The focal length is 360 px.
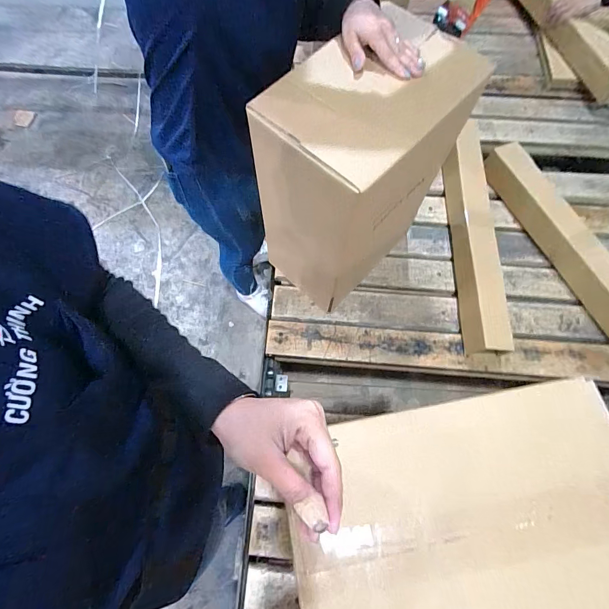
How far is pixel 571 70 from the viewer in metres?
1.166

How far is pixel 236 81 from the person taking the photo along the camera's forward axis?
1.933 ft

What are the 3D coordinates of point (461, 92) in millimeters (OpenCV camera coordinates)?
(222, -302, 514)

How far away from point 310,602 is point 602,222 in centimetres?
116.8

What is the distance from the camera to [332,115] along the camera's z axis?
1.649 feet

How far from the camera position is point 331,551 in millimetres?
312

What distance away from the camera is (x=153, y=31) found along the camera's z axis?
54.9cm

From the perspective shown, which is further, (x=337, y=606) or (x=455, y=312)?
(x=455, y=312)

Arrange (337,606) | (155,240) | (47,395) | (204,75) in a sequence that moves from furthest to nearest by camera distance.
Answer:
(155,240) → (204,75) → (337,606) → (47,395)

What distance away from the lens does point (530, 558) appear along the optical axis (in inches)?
12.43

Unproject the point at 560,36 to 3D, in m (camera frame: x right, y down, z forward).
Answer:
(0.807, -0.848, 1.152)

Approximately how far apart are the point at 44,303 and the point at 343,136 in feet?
1.366

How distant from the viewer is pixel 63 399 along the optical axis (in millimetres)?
215

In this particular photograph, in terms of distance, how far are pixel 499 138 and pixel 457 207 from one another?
1.117 feet

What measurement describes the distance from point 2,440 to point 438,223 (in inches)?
39.80

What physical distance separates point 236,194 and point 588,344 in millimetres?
894

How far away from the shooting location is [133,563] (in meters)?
0.315

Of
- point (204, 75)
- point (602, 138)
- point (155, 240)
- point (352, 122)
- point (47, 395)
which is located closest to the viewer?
point (47, 395)

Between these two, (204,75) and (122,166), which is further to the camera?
(122,166)

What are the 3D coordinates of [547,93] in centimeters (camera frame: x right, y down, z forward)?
(77.8, -68.0, 117.3)

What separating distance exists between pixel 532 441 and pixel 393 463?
0.432 ft

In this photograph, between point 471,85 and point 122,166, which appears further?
point 122,166

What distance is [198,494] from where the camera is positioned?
43.5cm
